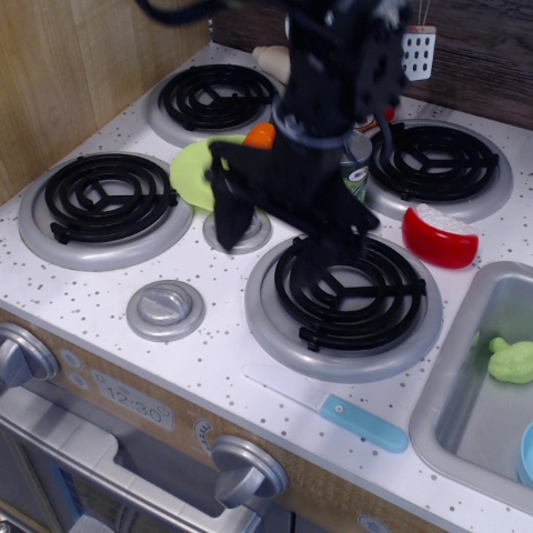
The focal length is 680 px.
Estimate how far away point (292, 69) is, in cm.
30.4
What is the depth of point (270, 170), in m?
0.34
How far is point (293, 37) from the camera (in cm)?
30.0
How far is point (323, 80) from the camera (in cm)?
29.2
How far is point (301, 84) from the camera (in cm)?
30.4
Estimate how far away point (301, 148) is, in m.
0.33
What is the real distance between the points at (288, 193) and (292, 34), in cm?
8.2
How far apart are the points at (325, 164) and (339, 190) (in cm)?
2.7
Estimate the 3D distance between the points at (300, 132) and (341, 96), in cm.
2.6
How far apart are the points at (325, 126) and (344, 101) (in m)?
0.01
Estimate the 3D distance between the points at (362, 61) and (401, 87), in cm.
4.7
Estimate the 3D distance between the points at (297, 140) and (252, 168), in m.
0.05
